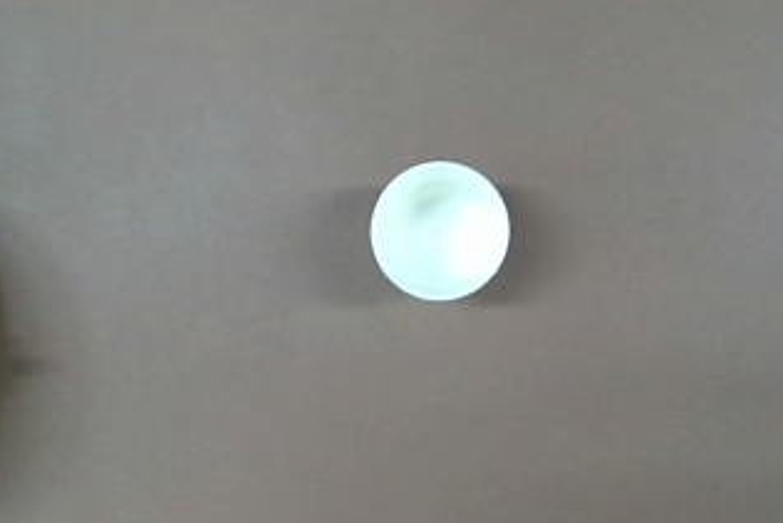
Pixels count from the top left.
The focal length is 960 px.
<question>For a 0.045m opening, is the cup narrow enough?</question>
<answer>No</answer>
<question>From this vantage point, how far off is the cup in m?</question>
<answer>The distance between the lens and the cup is 0.57m.</answer>
